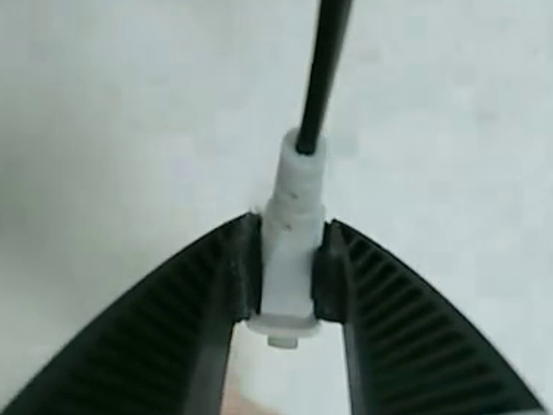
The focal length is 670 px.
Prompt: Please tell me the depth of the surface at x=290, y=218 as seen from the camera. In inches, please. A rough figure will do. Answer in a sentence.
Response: The surface at x=290, y=218 has a depth from the camera of 5 in.

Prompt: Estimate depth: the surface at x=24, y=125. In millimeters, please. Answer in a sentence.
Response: The range from the camera to the surface at x=24, y=125 is 206 mm.

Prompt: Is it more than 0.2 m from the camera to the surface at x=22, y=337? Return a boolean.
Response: true

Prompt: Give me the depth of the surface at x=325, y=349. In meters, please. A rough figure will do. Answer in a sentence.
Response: In this image, the depth of the surface at x=325, y=349 is roughly 0.24 m.

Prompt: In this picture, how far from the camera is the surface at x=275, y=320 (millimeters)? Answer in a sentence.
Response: The distance from the camera to the surface at x=275, y=320 is 136 mm.

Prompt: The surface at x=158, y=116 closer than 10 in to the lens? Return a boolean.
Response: true

